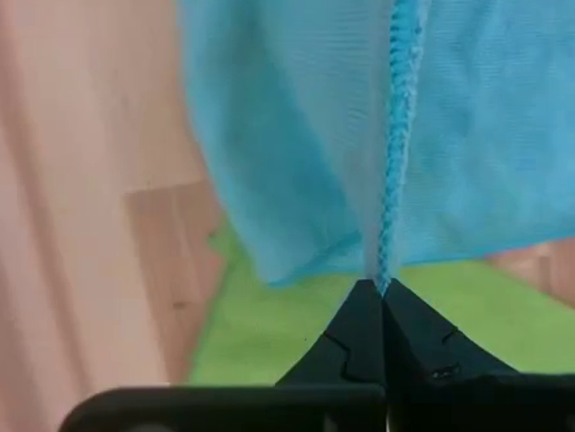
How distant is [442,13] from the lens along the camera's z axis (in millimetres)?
200

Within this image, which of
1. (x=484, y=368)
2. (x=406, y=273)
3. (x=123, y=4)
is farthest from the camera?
(x=406, y=273)

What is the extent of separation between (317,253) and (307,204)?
0.025 m

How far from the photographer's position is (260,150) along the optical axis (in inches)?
7.61

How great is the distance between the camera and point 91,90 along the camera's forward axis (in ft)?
0.645

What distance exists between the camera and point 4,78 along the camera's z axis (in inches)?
7.60

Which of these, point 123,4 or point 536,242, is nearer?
point 123,4

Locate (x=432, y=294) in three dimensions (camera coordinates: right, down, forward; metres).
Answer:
(0.079, 0.043, 0.223)

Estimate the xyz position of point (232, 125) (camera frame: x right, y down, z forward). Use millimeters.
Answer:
(-24, -40, 192)

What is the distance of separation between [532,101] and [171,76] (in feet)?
0.599

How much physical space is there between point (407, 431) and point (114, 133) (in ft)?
0.590

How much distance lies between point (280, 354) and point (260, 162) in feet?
0.329

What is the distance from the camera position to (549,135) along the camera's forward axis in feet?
0.711

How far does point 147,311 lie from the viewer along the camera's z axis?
217mm

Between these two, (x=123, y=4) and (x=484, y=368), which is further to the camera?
(x=123, y=4)

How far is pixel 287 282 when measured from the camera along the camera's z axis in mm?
211

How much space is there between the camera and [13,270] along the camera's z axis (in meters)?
0.208

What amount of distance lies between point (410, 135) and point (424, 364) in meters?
0.168

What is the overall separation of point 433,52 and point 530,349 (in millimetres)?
177

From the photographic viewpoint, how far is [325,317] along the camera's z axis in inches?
8.55

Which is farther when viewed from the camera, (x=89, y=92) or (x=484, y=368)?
(x=89, y=92)

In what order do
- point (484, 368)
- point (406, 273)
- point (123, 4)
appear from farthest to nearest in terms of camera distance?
point (406, 273) → point (123, 4) → point (484, 368)

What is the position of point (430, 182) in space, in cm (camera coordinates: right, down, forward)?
(7.5, -1.8, 21.5)
